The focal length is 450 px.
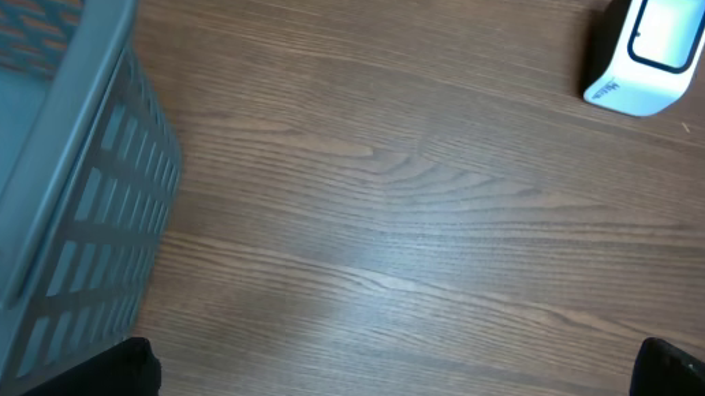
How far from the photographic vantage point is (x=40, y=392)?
0.072 m

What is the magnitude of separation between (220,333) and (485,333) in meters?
0.258

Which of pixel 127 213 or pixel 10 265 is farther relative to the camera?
pixel 127 213

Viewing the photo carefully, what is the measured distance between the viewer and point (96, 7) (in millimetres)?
167

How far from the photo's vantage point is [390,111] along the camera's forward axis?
0.465 meters

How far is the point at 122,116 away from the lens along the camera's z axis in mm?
246

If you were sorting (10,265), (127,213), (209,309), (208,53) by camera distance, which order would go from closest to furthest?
(10,265)
(127,213)
(209,309)
(208,53)

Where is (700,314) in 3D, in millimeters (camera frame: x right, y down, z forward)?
(383, 129, 462)

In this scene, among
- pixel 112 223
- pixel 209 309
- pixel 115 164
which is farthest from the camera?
pixel 209 309

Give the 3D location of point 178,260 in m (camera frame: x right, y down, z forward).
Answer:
(-0.163, 0.058, 0.423)

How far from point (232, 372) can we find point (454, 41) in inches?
16.02

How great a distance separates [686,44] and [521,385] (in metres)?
0.381

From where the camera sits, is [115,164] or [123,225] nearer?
[115,164]

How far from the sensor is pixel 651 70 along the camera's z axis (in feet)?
1.408

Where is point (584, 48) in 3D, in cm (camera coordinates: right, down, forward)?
(26.7, -17.2, 49.9)

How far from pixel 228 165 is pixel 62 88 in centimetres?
27.5

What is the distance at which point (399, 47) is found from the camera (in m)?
0.478

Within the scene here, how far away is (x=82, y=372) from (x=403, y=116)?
1.366 feet

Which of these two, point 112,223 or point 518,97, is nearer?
point 112,223

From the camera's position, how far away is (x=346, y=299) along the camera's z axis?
1.412 feet

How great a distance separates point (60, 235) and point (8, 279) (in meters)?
0.055

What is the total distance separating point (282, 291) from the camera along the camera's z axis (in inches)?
16.80

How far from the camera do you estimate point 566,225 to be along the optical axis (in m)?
0.464
